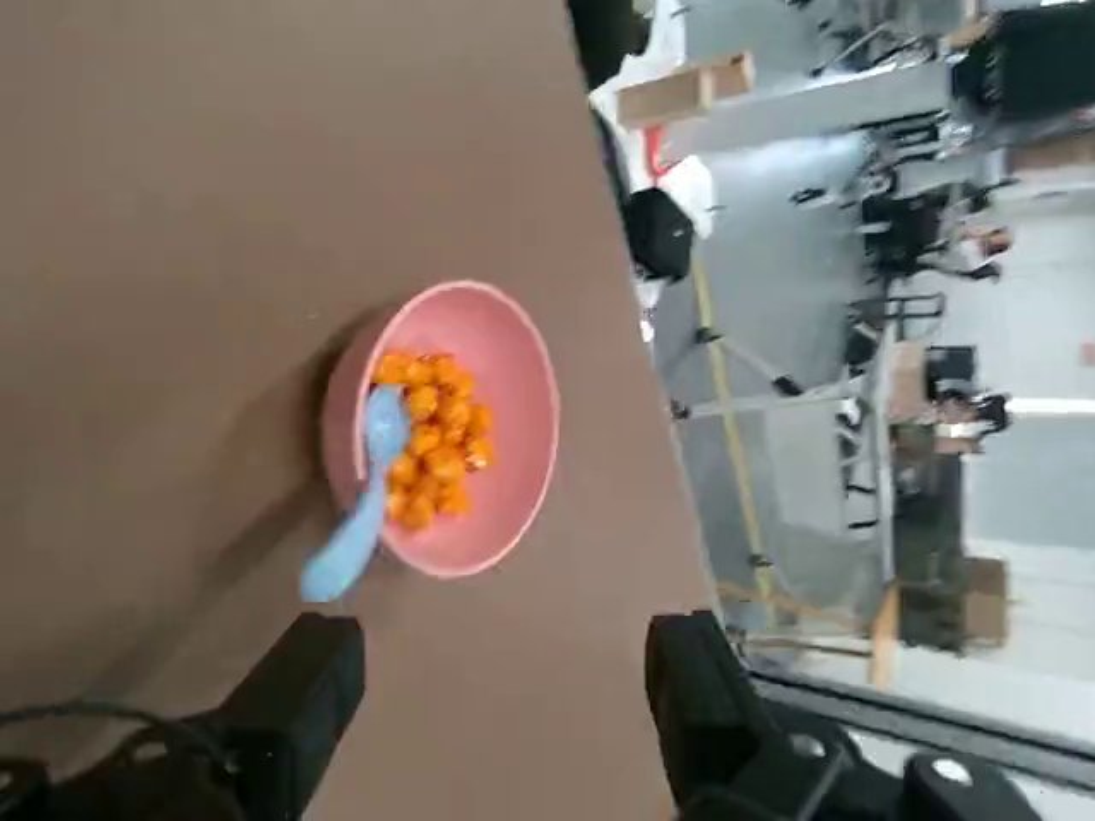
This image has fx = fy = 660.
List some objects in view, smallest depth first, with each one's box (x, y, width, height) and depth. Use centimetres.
- blue spoon: [301, 387, 110, 215], 23.4 cm
- orange ball: [373, 352, 41, 33], 30.1 cm
- orange ball: [385, 487, 24, 35], 31.0 cm
- orange ball: [388, 453, 31, 34], 31.4 cm
- orange ball: [405, 359, 30, 28], 31.5 cm
- orange ball: [404, 385, 36, 37], 31.6 cm
- orange ball: [399, 494, 37, 36], 31.7 cm
- orange ball: [407, 422, 34, 35], 32.3 cm
- orange ball: [412, 475, 31, 30], 32.4 cm
- orange ball: [424, 446, 41, 38], 32.7 cm
- orange ball: [429, 354, 31, 33], 32.8 cm
- orange ball: [436, 395, 35, 33], 33.2 cm
- orange ball: [436, 484, 35, 33], 33.4 cm
- pink bowl: [323, 281, 236, 297], 33.4 cm
- orange ball: [445, 368, 29, 32], 34.1 cm
- orange ball: [467, 404, 26, 34], 34.7 cm
- orange ball: [465, 438, 29, 32], 34.8 cm
- cardboard box: [618, 53, 137, 77], 179.6 cm
- cardboard box: [888, 340, 43, 82], 230.1 cm

